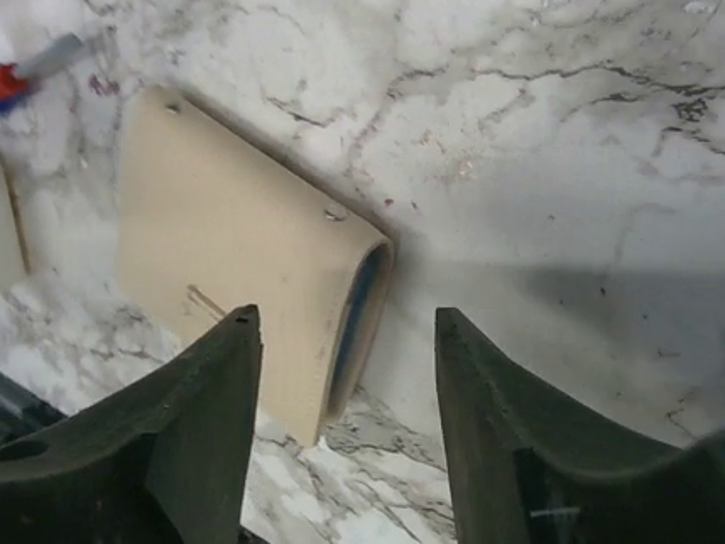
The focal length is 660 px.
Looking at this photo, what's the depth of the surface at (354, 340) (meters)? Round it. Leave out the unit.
0.19
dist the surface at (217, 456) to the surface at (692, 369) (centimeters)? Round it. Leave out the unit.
10
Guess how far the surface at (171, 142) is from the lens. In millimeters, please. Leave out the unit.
208
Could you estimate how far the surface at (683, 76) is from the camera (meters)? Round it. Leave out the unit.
0.12
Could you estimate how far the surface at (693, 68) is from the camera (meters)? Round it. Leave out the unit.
0.11
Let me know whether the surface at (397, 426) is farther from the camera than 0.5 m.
No
